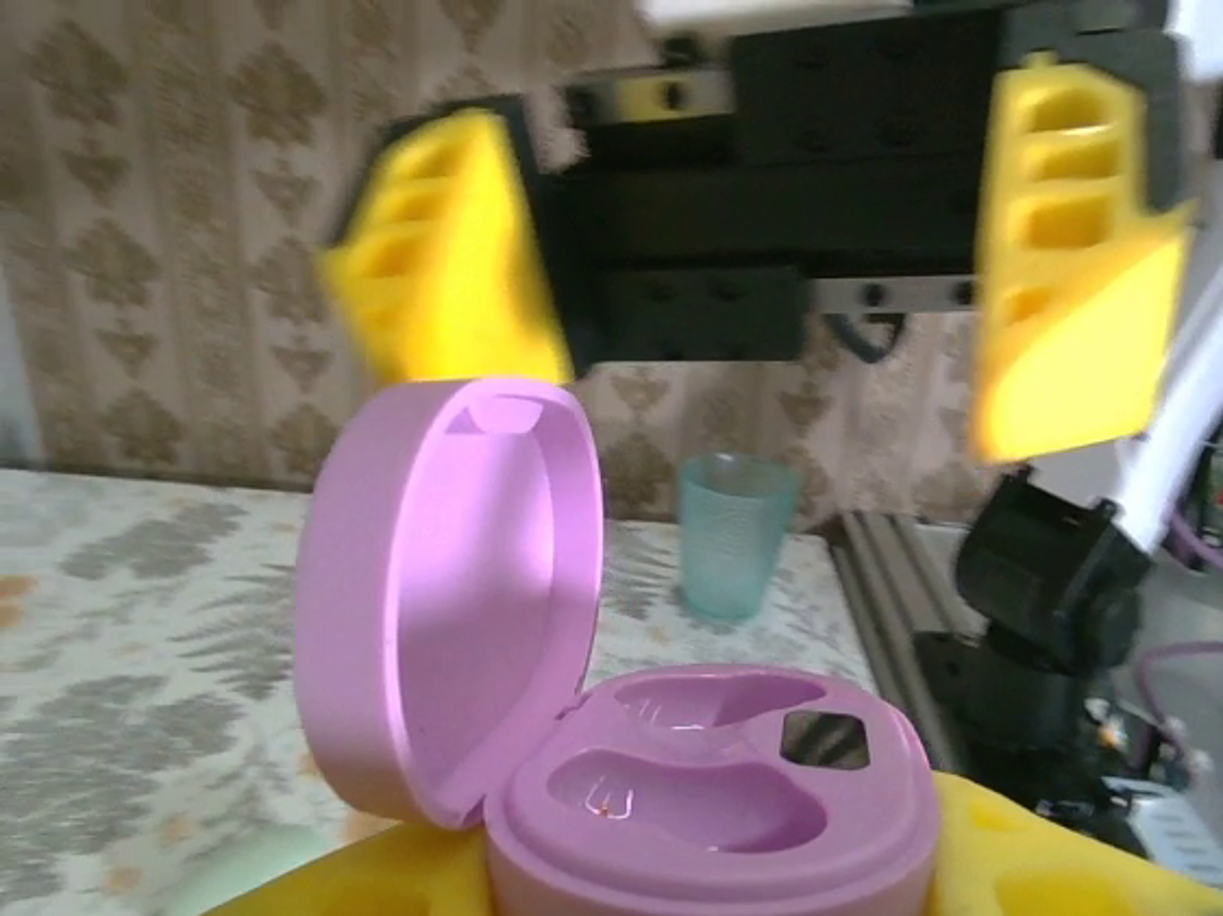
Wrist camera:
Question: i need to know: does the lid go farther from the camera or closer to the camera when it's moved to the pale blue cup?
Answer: Farther

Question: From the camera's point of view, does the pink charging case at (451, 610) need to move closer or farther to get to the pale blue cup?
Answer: Farther

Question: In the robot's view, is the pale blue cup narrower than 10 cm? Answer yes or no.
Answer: Yes

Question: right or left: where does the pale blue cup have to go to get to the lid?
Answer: Left

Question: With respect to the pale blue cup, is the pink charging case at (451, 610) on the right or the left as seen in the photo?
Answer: Left

